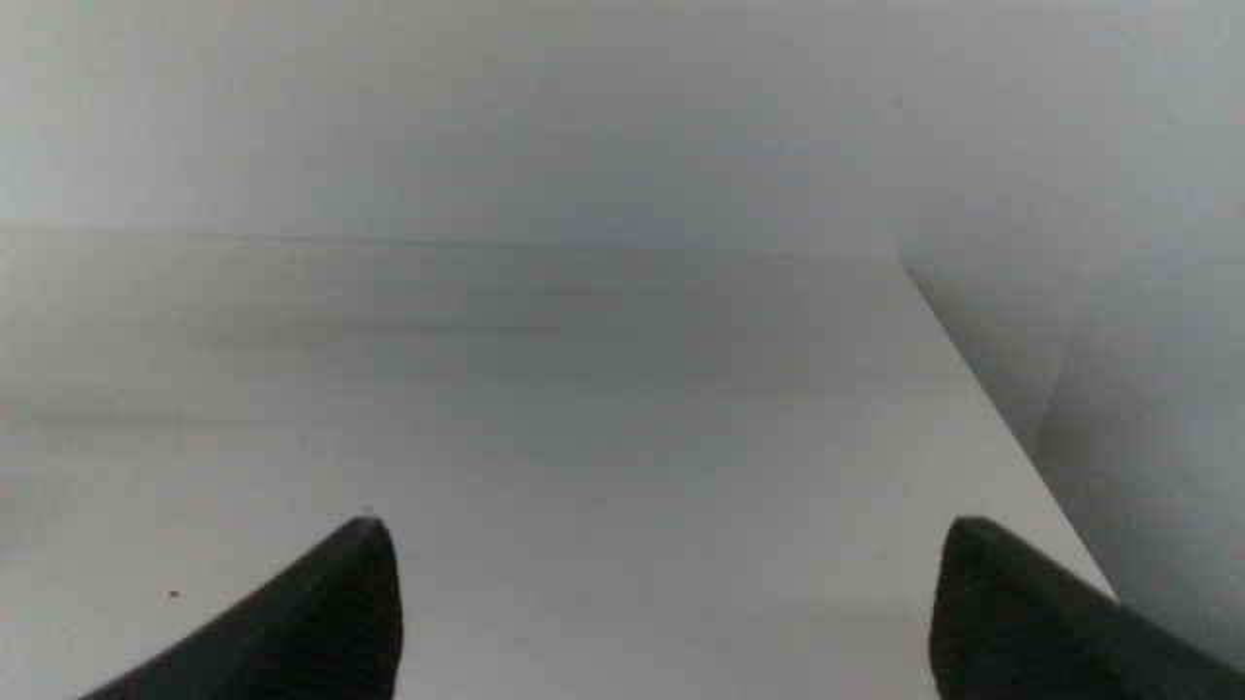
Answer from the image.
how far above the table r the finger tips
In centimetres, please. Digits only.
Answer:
15.7
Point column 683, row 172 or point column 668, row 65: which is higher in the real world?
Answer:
point column 668, row 65
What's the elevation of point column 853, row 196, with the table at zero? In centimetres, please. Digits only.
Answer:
5.0
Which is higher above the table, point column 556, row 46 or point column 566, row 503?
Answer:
point column 556, row 46
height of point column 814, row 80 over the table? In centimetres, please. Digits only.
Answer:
13.0
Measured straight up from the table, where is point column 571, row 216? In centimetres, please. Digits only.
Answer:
2.9
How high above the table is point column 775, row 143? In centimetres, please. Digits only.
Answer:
8.7
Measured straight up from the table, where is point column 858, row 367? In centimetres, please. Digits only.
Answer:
0.0
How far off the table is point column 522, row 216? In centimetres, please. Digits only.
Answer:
2.8
